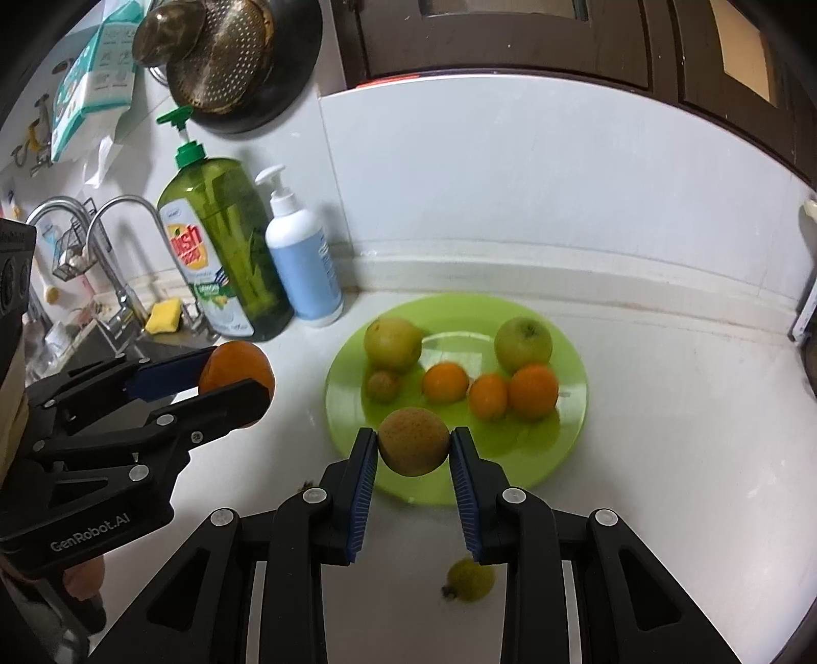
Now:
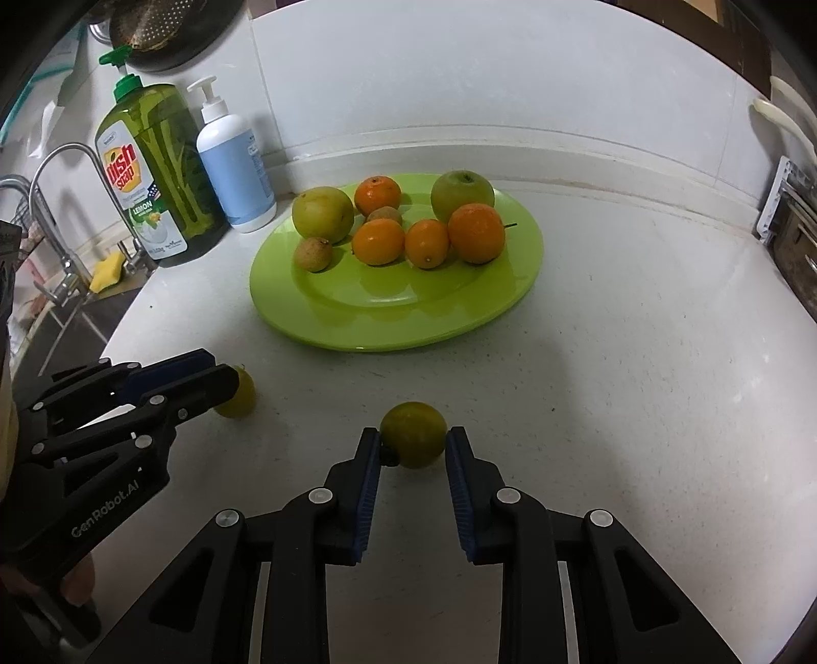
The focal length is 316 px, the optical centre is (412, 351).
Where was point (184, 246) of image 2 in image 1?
[250, 331]
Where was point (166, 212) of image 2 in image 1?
[234, 298]
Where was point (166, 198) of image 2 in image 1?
[234, 285]
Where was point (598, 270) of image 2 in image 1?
[635, 418]
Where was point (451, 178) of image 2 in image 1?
[515, 328]
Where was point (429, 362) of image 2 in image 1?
hidden
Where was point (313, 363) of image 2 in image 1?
[381, 497]
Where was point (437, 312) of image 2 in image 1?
hidden
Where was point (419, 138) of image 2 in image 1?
[486, 253]
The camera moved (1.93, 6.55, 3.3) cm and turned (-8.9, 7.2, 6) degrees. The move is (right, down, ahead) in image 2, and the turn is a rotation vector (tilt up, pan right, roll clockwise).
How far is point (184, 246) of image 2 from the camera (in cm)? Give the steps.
Same point in image 1: (250, 331)
Lens distortion: too large to triangulate
Depth: about 26.7 cm
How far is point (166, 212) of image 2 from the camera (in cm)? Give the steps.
Same point in image 1: (234, 298)
Lens distortion: too large to triangulate
Depth: about 22.8 cm
